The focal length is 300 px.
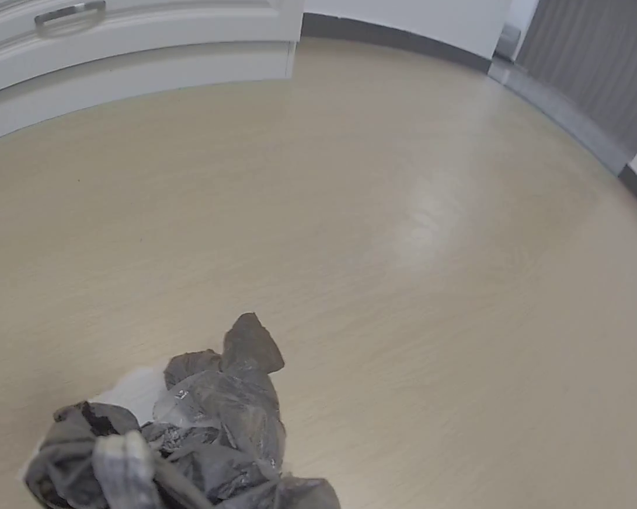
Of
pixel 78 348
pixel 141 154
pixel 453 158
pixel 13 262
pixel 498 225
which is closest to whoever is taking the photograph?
pixel 78 348

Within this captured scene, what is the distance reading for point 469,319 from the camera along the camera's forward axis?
0.275 meters

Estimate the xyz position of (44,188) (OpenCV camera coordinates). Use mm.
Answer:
(-306, -96, 262)

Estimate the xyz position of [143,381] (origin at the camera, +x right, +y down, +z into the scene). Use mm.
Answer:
(-108, 78, 158)

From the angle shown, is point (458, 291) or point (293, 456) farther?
point (458, 291)

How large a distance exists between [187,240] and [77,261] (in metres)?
0.100

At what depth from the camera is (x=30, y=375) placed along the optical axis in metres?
0.134

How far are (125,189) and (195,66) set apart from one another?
1.127 feet

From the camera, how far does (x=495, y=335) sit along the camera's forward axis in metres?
0.272

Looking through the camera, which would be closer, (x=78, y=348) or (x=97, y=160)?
(x=78, y=348)

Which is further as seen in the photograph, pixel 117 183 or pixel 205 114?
pixel 205 114

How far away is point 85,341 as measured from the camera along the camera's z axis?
164 millimetres

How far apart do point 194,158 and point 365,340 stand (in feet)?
0.927

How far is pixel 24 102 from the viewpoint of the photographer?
1.100ft

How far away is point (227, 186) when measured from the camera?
0.316 m

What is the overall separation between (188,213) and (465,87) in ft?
4.078

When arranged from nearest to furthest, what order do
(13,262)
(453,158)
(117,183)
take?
(13,262), (117,183), (453,158)

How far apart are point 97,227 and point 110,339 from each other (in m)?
0.127

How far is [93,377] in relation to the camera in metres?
0.149

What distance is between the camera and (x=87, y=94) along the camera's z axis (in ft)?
1.323

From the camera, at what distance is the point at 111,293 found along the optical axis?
196mm

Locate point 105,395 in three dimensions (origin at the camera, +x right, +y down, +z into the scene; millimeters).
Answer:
(-131, 85, 144)

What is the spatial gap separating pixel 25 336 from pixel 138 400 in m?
0.113
